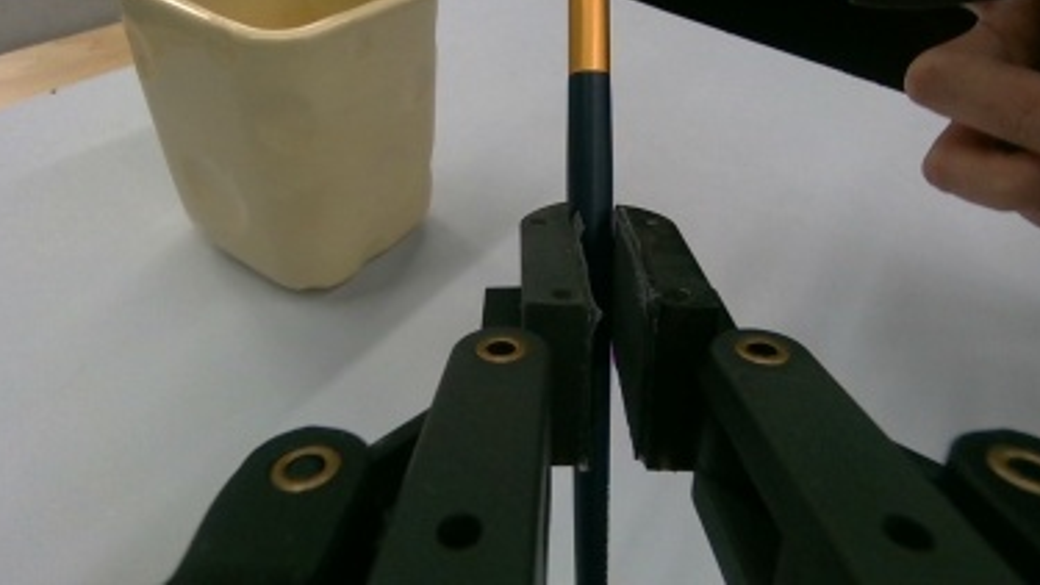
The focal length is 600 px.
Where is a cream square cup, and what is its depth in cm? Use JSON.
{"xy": [275, 15], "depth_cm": 24.6}
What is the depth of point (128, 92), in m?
0.333
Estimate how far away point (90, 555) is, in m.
0.168
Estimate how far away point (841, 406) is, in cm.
6.3
